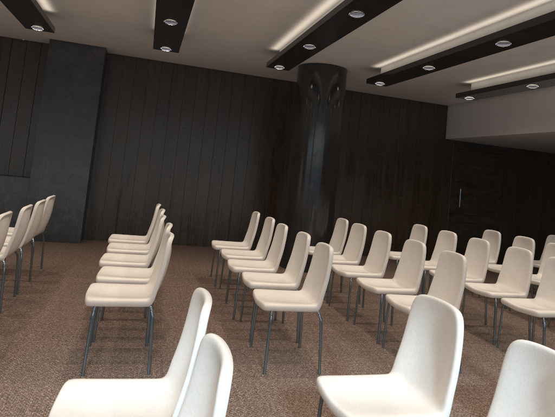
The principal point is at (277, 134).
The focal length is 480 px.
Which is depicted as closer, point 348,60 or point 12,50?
point 348,60

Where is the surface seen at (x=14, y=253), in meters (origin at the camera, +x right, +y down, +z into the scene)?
(-3.51, 1.58, 6.34)

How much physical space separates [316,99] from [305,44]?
1.83 m

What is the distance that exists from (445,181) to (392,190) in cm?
124

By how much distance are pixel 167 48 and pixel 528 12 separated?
4.27m

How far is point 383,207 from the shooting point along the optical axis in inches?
368

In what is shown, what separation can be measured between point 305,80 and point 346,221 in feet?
7.61

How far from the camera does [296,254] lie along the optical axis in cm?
448

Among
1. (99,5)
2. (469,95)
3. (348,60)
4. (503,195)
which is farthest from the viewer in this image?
(503,195)

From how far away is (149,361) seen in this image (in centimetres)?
317

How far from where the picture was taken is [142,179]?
8.16 metres

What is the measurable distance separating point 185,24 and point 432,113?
20.5ft

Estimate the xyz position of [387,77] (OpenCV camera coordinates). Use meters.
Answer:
(1.57, -0.82, 6.79)

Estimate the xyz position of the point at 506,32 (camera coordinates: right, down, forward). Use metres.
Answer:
(2.16, -0.97, 4.48)

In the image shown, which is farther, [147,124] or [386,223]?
[386,223]

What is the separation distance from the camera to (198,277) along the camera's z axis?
6.06 metres

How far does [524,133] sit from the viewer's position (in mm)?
7778

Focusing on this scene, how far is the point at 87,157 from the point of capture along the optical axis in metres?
7.57

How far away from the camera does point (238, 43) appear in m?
6.65

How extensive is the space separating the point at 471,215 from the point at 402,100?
283 cm

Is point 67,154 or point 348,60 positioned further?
point 67,154

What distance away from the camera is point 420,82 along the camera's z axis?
26.0 ft

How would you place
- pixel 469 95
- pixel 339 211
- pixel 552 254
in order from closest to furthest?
pixel 552 254, pixel 469 95, pixel 339 211
